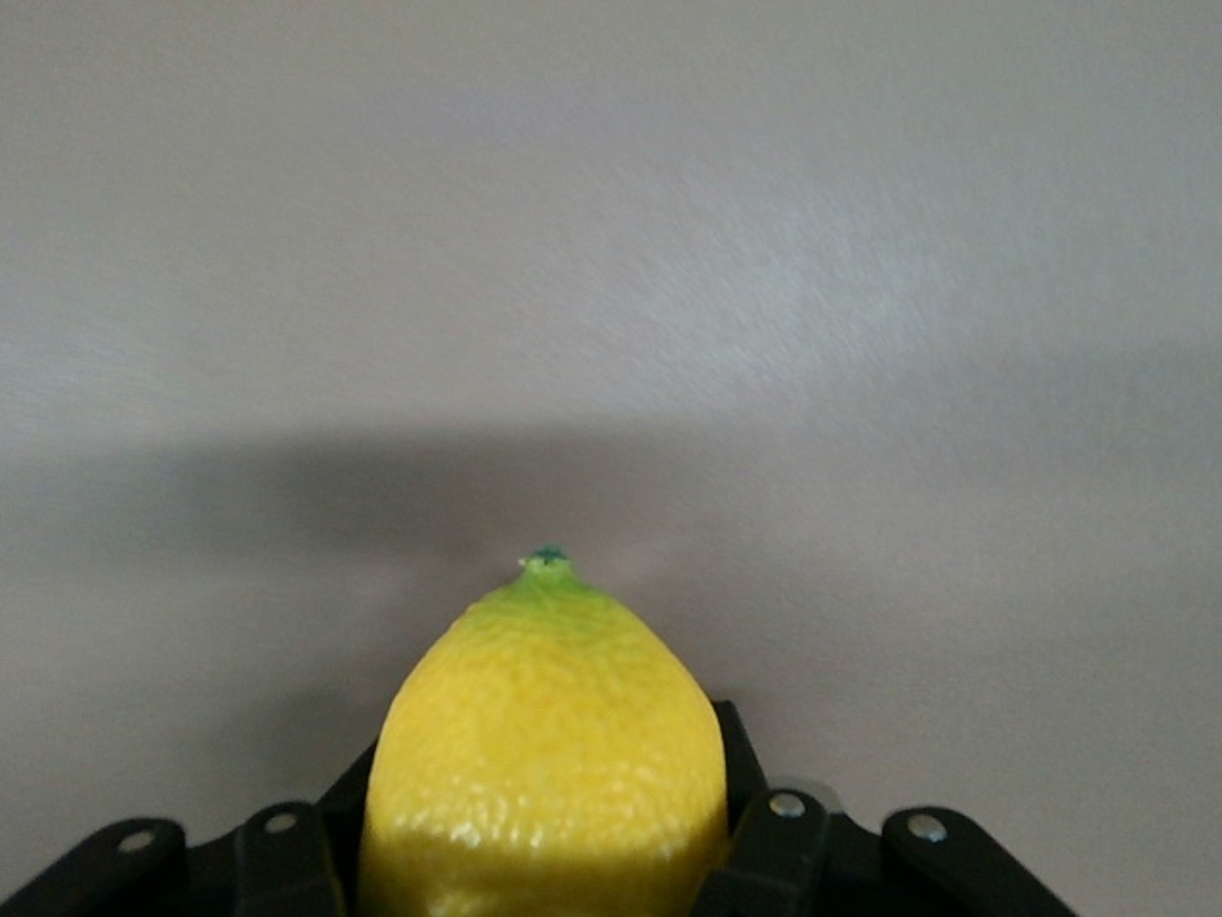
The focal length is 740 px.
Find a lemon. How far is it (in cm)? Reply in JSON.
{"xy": [548, 772], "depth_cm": 10.7}
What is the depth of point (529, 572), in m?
0.144
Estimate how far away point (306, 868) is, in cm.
9.5
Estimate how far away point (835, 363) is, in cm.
17.2
